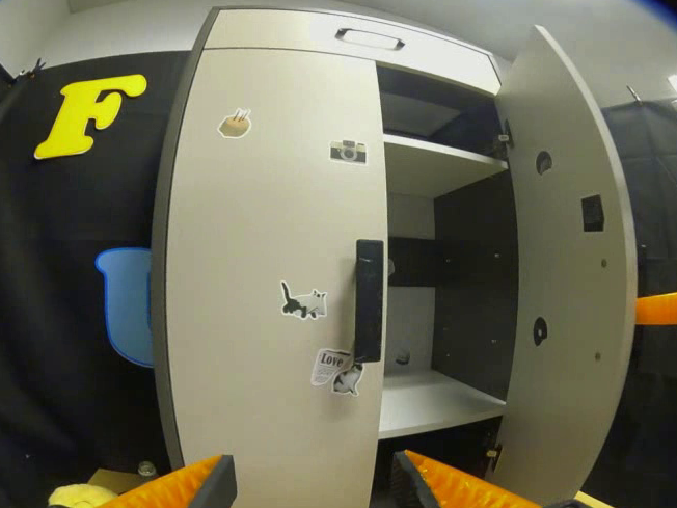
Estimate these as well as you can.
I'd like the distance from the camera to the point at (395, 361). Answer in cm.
About 71.1 centimetres
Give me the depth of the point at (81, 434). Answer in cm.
About 53.3 centimetres
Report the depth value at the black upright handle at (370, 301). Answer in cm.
About 34.7 centimetres
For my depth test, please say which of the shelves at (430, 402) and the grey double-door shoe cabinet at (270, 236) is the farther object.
The shelves
